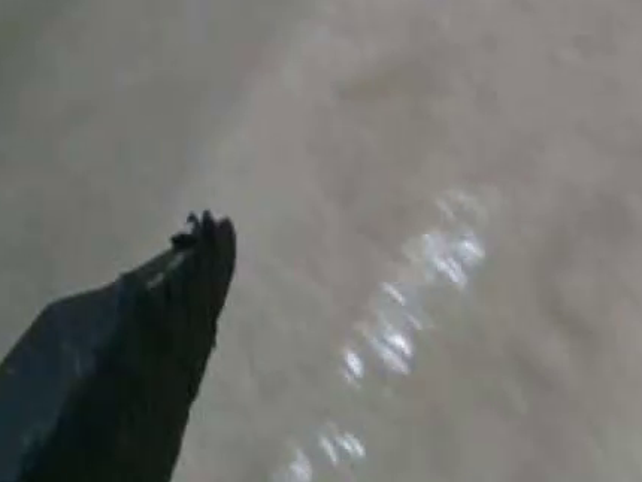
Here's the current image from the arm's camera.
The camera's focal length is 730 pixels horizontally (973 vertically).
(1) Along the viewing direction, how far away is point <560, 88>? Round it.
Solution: 15in
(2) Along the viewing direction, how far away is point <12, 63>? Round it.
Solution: 20in
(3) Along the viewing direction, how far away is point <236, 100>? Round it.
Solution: 17in
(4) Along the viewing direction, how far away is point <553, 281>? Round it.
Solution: 13in
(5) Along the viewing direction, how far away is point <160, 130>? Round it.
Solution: 18in
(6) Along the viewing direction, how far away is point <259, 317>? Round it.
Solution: 14in
